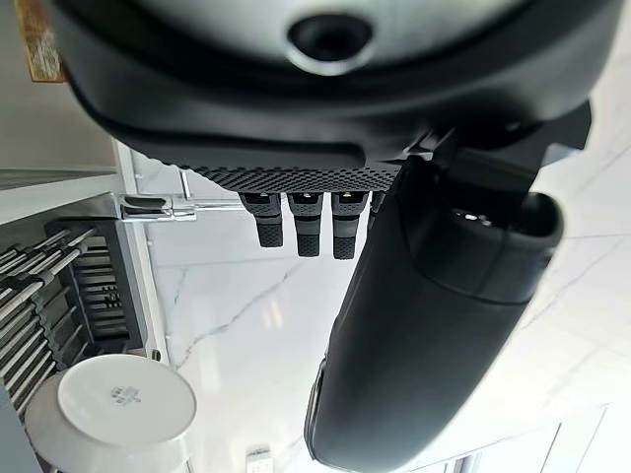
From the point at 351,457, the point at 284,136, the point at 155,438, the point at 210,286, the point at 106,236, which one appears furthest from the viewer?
the point at 210,286

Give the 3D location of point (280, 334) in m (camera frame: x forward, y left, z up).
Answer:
(0.744, 0.124, -0.217)

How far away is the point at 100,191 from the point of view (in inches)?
14.02

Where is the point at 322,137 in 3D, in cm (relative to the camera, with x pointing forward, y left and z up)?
(6.1, 0.2, 2.3)

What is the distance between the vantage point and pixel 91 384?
32.4cm

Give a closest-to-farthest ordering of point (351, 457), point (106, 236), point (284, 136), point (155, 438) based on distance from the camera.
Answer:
point (284, 136) → point (351, 457) → point (155, 438) → point (106, 236)

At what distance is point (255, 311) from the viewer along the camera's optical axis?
697 mm

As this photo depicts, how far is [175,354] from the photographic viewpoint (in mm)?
658

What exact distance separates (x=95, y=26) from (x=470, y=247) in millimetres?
74

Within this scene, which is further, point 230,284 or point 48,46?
point 230,284

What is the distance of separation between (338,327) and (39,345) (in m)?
0.450

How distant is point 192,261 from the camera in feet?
2.001

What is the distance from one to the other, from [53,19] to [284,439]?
3.352ft

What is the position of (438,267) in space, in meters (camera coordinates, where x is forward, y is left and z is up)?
(0.064, -0.023, -0.004)

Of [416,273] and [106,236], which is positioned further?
[106,236]

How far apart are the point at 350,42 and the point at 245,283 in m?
0.657

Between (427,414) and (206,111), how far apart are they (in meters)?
0.092

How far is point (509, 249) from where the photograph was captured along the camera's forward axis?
0.194 feet

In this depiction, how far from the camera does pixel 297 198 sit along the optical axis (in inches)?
6.12

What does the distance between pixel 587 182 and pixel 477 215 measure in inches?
39.63

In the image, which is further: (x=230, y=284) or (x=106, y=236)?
(x=230, y=284)

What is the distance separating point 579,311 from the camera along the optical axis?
99.1 cm

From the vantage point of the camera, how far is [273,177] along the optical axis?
106mm
